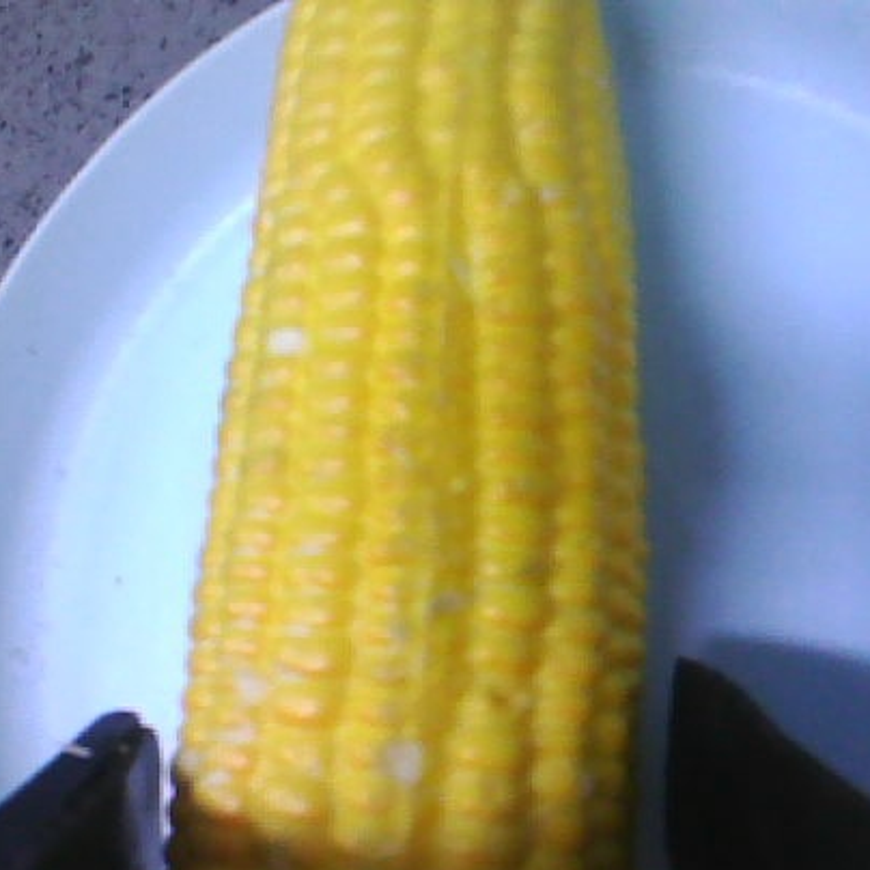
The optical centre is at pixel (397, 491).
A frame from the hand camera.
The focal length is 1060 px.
From the gripper's fingertips, what is the position of the corn, in centimeters? Axes: x right, y down, z forward. Answer: (-0.3, -0.4, -2.5)
